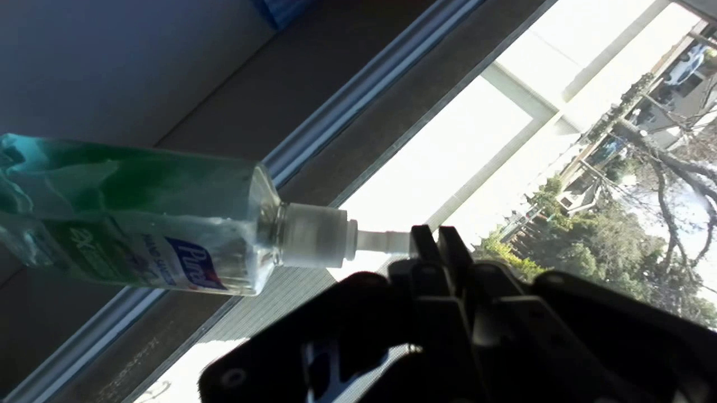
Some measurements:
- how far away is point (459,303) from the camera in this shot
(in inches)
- 4 in.
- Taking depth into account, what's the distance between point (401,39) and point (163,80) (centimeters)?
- 13 cm.
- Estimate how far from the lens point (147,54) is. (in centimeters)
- 20 cm.
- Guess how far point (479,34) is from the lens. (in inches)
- 11 in.
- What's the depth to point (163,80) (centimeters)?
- 21 cm.
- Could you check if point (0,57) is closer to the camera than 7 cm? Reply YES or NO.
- NO.
